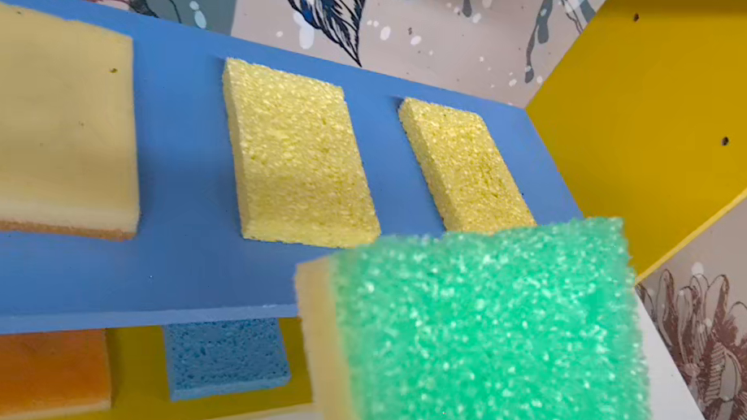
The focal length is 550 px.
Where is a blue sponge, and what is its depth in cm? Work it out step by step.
Position in the image: (222, 358)
Endpoints: (167, 364), (284, 349)
Size in the image = √((284 − 167)² + (364 − 349)²) = 118 px
Physical size ≈ 7.6 cm
Depth = focal length × physical size / size in the image = 550 × 7.6 / 118 = 35.4 cm
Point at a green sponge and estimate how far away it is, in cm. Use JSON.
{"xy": [471, 338], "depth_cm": 9.6}
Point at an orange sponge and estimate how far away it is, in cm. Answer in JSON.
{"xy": [32, 374], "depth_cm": 30.7}
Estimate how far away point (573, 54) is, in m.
0.496
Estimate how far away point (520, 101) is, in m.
0.764
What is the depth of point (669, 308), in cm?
79.9
